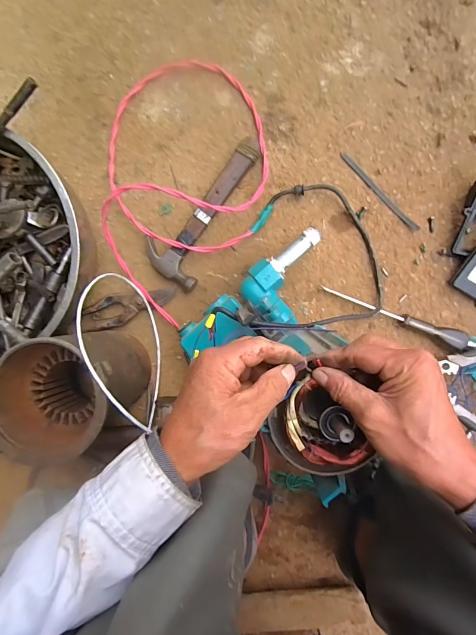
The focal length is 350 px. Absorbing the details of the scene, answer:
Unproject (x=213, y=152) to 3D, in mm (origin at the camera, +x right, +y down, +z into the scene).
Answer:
(-38, -260, 550)

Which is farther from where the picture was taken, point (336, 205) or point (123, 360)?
point (336, 205)

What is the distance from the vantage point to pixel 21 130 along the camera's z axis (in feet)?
1.863

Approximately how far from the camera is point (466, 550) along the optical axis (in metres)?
0.253

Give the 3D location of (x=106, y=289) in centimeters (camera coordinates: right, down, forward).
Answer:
(-21.6, -4.7, 57.2)

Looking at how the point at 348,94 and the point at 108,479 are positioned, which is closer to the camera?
the point at 108,479

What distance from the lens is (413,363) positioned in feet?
0.829

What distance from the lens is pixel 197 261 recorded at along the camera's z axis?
55.7 cm

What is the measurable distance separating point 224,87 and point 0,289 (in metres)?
0.442

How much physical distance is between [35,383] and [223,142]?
443 mm

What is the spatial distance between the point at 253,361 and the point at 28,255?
38.6 centimetres

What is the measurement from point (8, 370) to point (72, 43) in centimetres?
52.4

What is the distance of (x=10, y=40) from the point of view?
0.564 m

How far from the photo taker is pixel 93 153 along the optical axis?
1.838 ft

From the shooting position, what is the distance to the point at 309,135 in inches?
21.18

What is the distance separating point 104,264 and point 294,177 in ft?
1.095

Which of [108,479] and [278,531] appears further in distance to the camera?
[278,531]

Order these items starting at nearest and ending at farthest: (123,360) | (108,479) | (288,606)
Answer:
(108,479) → (123,360) → (288,606)

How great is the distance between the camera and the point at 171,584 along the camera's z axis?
21.2 cm

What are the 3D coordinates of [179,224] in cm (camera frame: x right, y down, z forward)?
(-9.3, -14.8, 55.2)

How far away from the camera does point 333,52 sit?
535 mm

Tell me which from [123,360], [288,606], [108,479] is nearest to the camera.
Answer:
[108,479]

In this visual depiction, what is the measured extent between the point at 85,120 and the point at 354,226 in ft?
1.517
